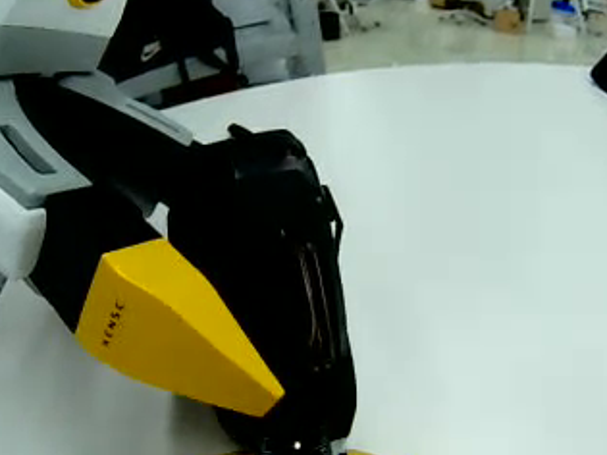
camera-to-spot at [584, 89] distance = 0.379 metres.
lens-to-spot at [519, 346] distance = 0.149 metres.
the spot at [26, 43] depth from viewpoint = 0.093 metres.
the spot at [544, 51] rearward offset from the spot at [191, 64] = 2.027 metres.
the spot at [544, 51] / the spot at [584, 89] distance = 3.400 metres.
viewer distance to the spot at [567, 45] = 3.087 metres.
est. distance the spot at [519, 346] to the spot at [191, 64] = 0.917 metres.
